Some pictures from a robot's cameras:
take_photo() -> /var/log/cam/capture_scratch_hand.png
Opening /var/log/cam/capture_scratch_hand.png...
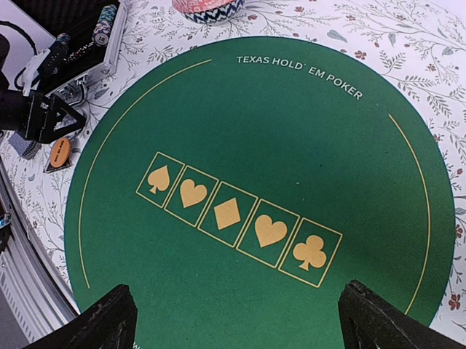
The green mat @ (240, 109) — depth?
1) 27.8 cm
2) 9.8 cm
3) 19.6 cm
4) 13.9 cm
1)
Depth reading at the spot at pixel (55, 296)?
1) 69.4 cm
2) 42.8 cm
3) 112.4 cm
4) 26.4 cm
4)
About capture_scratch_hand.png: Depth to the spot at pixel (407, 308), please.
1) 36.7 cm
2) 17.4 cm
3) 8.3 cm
2)
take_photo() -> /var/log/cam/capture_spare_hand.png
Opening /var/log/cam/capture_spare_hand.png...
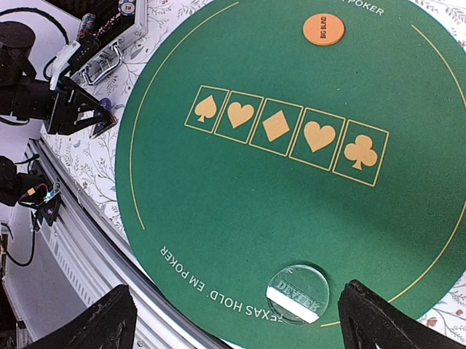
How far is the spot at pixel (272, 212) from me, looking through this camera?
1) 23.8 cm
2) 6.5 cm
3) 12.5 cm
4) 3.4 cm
1)
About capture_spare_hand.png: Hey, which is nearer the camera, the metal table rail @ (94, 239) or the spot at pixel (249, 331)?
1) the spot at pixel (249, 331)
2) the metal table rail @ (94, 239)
1)
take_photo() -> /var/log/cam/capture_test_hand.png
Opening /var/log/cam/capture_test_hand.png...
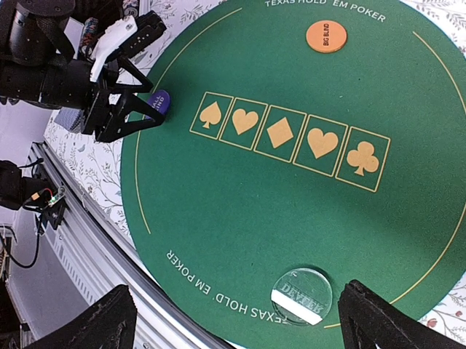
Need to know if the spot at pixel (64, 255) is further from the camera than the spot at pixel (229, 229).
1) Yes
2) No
1)
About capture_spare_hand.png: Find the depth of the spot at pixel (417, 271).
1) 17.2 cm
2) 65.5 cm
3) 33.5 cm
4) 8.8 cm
1)
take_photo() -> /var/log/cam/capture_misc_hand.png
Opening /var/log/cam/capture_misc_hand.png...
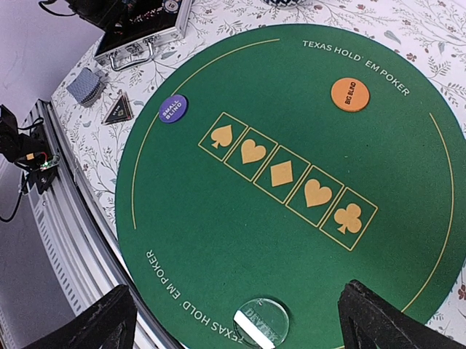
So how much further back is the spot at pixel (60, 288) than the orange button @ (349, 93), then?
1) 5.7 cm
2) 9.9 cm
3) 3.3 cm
1)
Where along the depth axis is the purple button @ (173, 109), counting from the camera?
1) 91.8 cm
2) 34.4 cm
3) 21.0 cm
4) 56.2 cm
2)
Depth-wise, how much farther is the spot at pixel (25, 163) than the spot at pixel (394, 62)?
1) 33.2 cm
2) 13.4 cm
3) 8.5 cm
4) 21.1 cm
2)
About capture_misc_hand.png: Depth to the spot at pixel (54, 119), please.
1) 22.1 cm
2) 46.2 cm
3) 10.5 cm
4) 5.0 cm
2)
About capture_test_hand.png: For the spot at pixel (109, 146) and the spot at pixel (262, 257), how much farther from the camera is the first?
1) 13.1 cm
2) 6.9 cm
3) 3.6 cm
1)
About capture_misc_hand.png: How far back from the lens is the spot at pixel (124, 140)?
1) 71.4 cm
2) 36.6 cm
2)
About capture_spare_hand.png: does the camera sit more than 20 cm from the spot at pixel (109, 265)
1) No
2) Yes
2)
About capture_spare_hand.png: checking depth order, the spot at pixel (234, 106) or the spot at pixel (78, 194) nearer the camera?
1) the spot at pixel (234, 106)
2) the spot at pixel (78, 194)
1)
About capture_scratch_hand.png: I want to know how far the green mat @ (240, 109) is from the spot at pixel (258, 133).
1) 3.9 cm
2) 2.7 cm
1)
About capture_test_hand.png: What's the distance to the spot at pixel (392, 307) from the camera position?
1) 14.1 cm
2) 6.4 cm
2)
